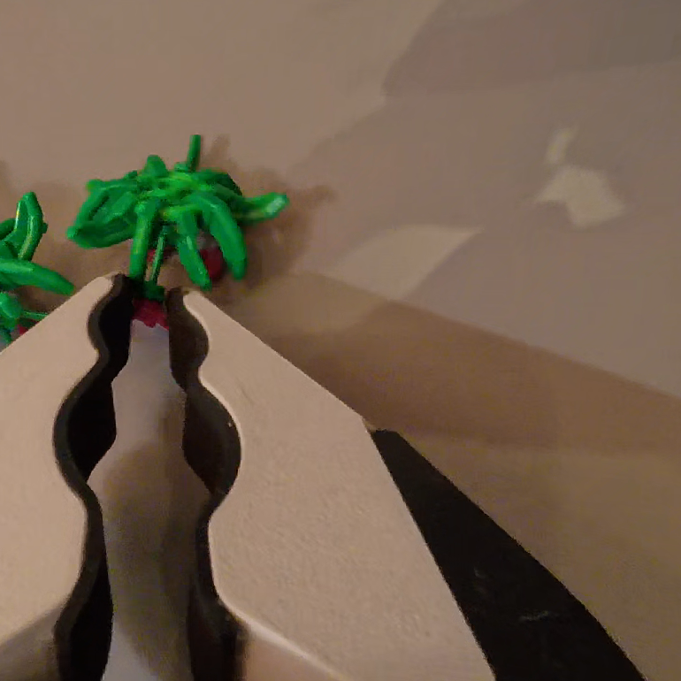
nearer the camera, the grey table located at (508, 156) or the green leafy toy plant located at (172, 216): The green leafy toy plant.
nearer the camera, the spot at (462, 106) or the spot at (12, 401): The spot at (12, 401).
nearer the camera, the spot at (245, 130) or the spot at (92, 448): The spot at (92, 448).
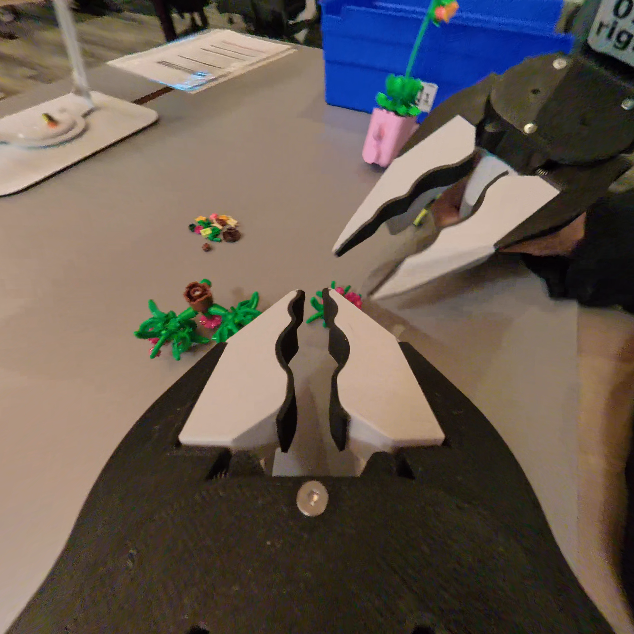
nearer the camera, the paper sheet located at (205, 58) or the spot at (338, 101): The spot at (338, 101).
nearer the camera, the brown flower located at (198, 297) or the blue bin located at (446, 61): The brown flower.
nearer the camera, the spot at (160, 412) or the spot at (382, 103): The spot at (160, 412).
